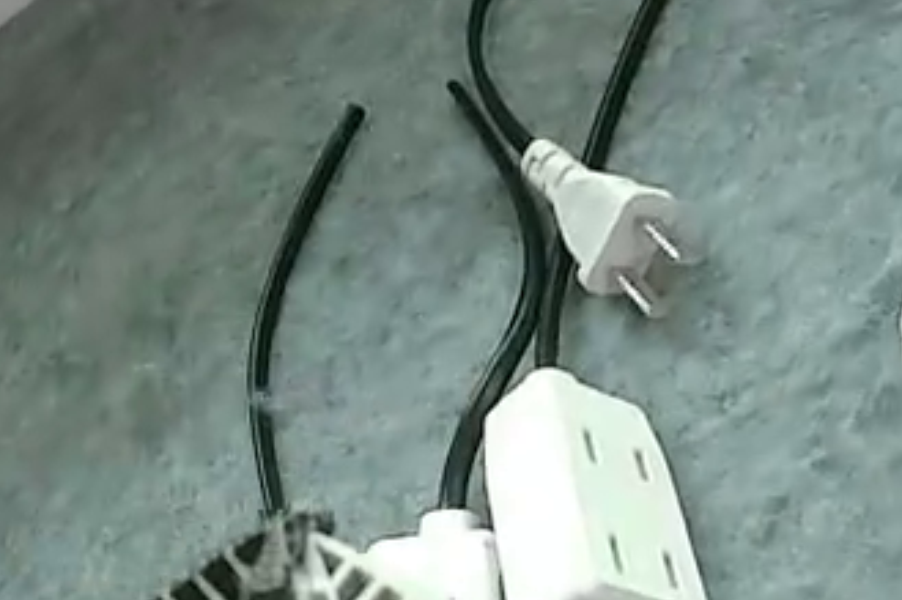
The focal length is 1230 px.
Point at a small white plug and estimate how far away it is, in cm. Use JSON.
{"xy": [618, 220], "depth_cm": 24.4}
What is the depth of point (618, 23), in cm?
30.0
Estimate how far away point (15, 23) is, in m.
0.450
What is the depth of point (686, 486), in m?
0.230
